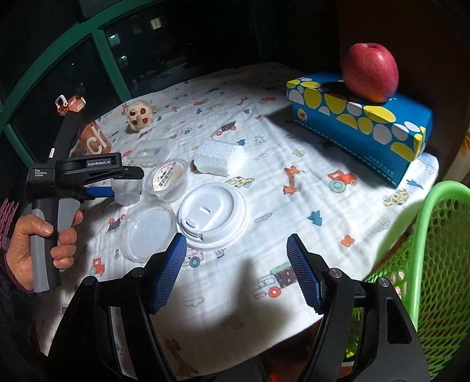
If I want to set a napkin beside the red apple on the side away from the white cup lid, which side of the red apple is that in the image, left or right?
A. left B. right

B

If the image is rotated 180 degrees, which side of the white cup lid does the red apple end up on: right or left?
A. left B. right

A

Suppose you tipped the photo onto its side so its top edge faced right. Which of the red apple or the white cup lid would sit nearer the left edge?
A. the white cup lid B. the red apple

A

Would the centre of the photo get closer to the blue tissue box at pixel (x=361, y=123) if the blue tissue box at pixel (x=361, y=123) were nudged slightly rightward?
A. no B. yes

A

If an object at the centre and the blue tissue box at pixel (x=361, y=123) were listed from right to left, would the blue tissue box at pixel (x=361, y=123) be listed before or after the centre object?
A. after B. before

B

